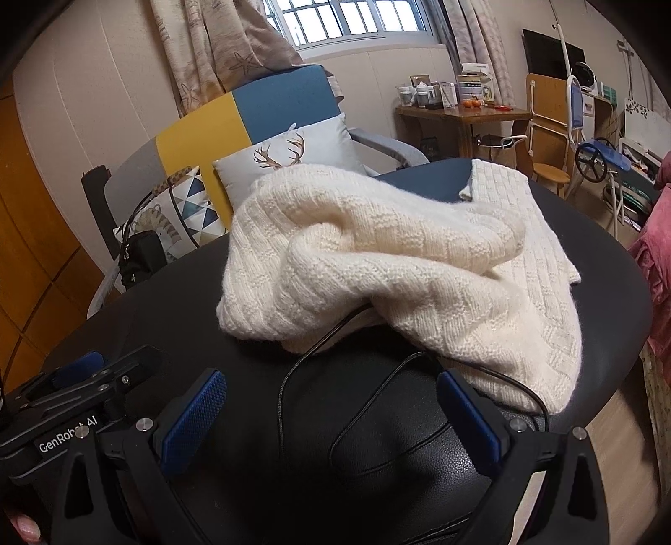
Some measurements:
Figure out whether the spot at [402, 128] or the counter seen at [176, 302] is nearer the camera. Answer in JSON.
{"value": "counter seen at [176, 302]"}
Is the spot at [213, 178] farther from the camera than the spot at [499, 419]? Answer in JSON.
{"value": true}
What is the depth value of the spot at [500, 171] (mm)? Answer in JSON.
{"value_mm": 341}
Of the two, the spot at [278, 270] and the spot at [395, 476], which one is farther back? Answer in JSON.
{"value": "spot at [278, 270]"}
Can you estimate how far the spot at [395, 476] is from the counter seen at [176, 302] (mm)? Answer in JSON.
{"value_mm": 377}
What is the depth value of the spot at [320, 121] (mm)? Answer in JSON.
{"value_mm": 798}
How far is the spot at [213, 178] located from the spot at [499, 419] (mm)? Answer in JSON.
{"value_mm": 1028}
